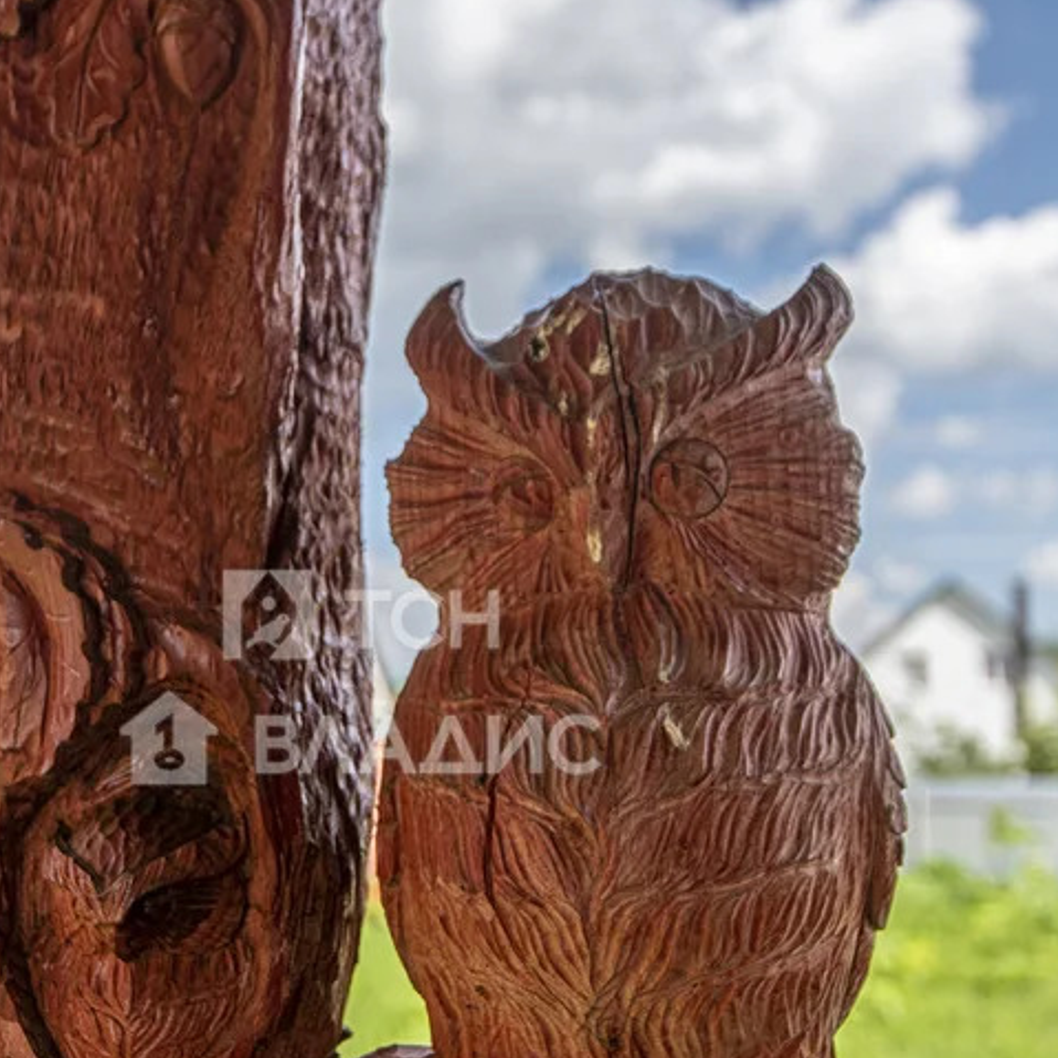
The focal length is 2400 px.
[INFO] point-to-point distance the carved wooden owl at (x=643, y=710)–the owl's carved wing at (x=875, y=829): 106 millimeters
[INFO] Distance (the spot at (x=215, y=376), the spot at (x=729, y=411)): 192 millimeters
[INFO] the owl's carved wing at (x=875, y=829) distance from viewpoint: 897 millimeters
